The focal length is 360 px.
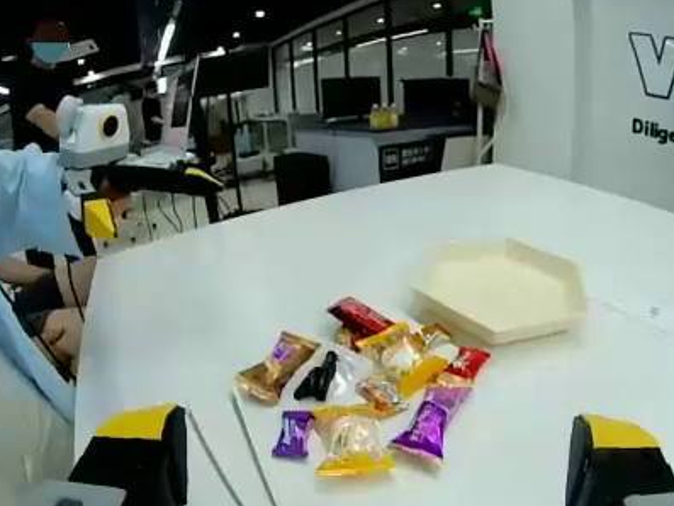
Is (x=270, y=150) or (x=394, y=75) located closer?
(x=394, y=75)

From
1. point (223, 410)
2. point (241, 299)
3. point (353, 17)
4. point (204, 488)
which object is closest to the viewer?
point (204, 488)

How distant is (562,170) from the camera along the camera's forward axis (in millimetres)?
2135

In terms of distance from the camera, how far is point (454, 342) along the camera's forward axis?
0.34 meters

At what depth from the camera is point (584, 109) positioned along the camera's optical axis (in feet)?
6.47

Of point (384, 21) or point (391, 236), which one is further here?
point (384, 21)

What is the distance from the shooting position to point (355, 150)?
2478 millimetres

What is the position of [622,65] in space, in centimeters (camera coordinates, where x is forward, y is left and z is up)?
(165.3, -196.0, 133.2)

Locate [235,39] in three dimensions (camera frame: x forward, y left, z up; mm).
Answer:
(5029, 1738, 3512)

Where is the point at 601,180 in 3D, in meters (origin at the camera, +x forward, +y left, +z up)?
(2.073, -1.927, 0.539)

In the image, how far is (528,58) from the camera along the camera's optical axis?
2055 millimetres

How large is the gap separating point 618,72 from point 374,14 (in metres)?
3.43

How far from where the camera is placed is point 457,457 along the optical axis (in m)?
0.22

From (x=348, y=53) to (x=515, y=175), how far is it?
4649mm

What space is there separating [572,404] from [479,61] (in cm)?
274.1

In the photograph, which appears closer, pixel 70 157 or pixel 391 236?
pixel 70 157

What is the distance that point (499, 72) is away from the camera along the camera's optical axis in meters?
2.27

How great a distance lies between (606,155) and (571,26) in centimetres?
97.1

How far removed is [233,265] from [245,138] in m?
4.67

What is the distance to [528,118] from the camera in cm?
222.0

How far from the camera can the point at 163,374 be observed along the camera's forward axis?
1.049 feet

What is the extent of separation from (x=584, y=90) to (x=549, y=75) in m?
0.29

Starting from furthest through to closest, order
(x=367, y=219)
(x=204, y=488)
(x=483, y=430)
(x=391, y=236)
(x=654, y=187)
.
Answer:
(x=654, y=187) → (x=367, y=219) → (x=391, y=236) → (x=483, y=430) → (x=204, y=488)
